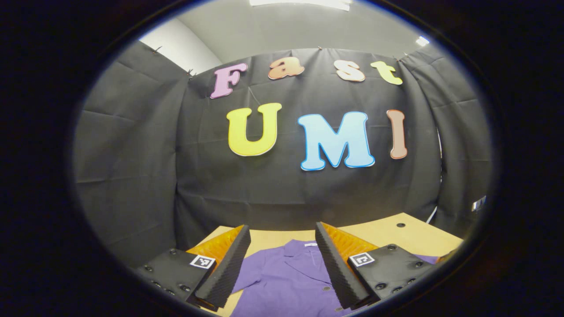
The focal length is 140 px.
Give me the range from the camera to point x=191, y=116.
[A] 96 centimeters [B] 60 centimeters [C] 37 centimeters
A
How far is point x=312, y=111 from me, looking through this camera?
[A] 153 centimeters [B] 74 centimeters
B
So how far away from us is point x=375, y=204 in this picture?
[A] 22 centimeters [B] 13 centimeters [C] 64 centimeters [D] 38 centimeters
C
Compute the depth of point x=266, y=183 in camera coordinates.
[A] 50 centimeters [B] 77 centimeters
B
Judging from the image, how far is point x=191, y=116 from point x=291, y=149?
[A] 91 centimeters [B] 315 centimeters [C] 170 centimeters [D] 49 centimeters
A
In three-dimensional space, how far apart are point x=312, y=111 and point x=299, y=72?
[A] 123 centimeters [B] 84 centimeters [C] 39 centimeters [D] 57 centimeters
C
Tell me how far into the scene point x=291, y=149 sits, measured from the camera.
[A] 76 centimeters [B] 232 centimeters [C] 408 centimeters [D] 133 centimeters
A
